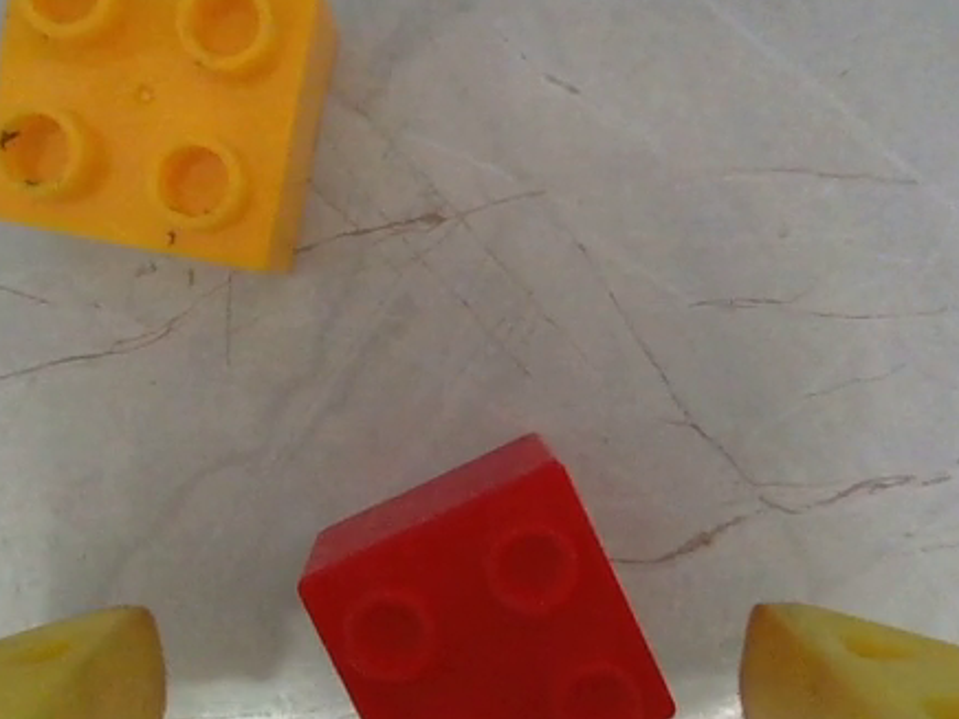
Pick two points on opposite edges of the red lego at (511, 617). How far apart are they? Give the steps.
Actual span ≈ 3.1 cm
Edge pixels: (350, 693), (615, 569)
Span in the image = √((615 − 350)² + (693 − 569)²) = 293 px
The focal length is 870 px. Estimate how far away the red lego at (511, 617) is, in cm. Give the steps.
Distance from the camera = focal length × actual span ÷ span in the image = 870 × 3.1 ÷ 293 = 9.2 cm
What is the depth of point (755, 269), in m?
0.110
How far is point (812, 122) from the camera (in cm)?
11.0
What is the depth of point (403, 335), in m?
0.109
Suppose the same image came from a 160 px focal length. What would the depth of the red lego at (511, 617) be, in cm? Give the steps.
Distance from the camera = focal length × actual span ÷ span in the image = 160 × 3.1 ÷ 293 = 1.7 cm
